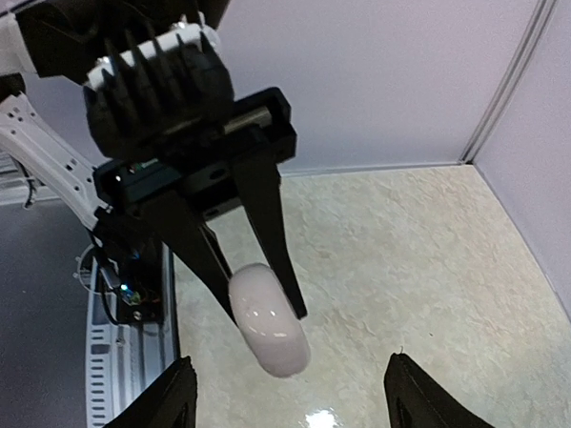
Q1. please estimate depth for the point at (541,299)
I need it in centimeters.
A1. 49.1 cm

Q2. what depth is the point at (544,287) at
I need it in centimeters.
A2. 51.0 cm

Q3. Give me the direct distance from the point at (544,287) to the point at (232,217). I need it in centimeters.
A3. 64.0 cm

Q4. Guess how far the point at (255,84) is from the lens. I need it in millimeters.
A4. 506 mm

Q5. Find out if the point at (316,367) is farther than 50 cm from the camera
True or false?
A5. False

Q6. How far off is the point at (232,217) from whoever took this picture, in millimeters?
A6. 540 mm

